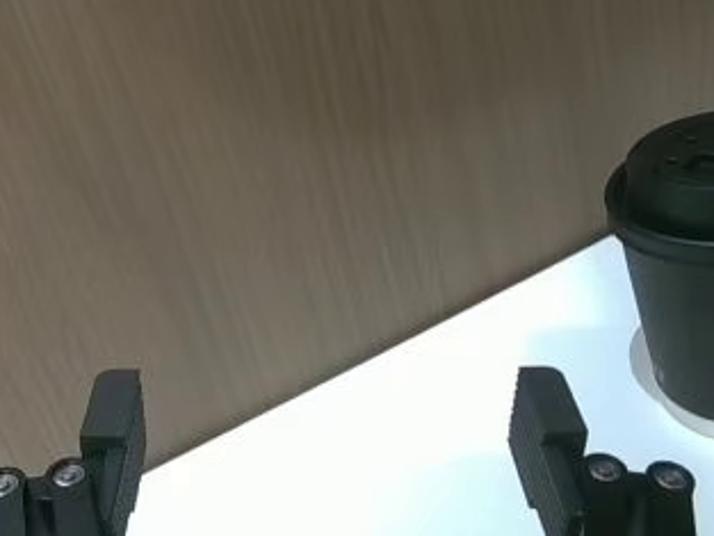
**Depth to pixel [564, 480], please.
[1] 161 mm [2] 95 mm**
[1]

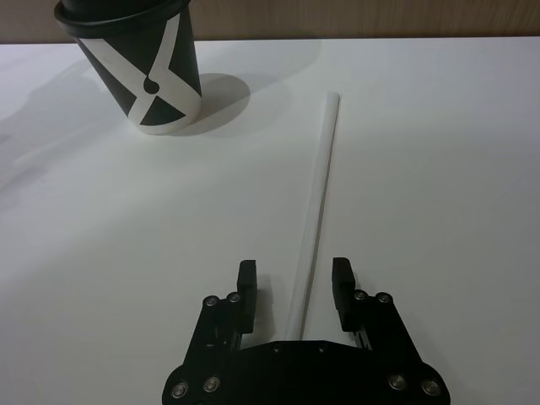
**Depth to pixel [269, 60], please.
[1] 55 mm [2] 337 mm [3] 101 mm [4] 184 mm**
[2]

